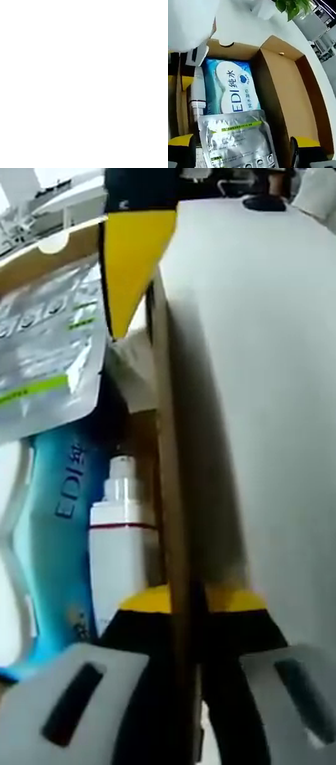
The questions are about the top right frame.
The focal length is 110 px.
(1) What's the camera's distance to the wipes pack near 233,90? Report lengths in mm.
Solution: 189 millimetres
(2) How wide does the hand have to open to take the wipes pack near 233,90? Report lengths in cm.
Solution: 8.9 centimetres
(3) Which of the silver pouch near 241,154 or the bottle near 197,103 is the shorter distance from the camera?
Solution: the silver pouch
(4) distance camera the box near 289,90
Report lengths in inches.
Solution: 8.8 inches
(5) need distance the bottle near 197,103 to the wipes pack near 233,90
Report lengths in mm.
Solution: 64 millimetres
